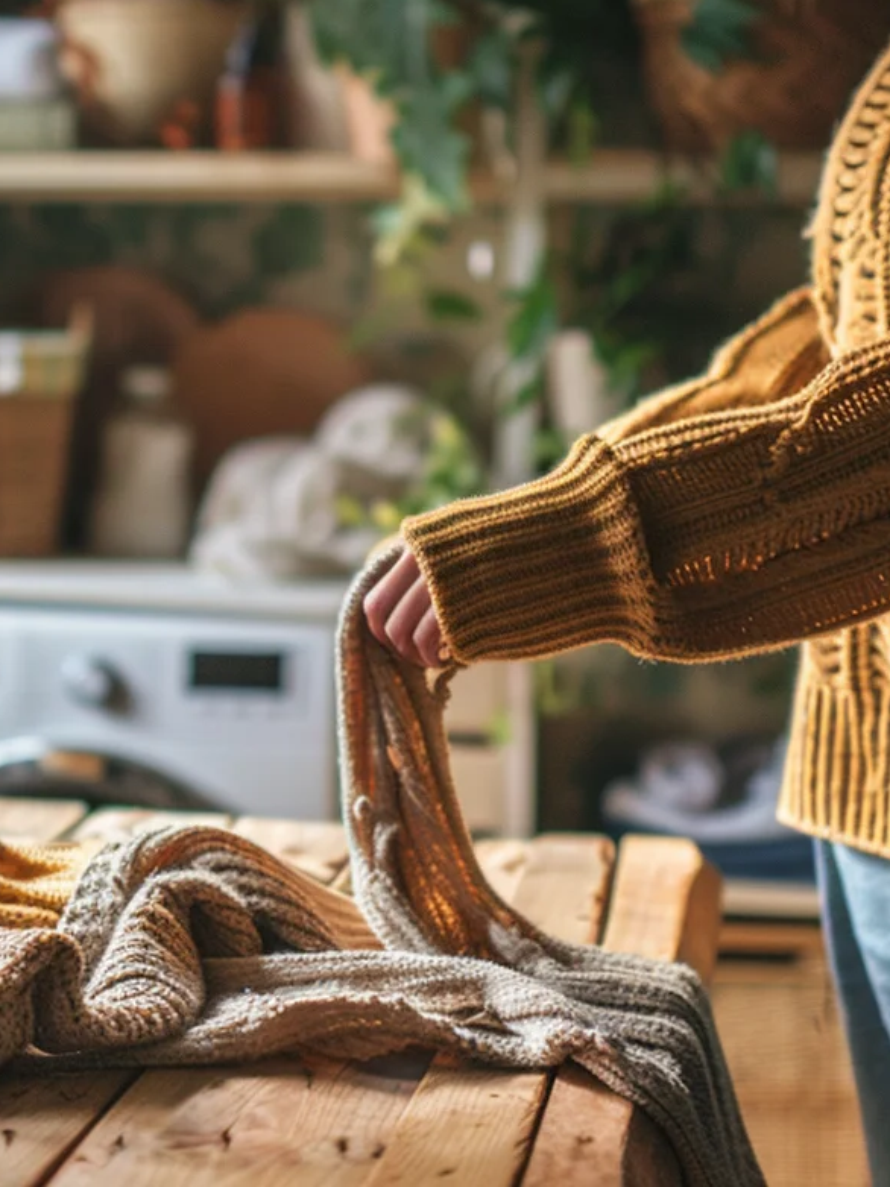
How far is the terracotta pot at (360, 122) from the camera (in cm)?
257.4
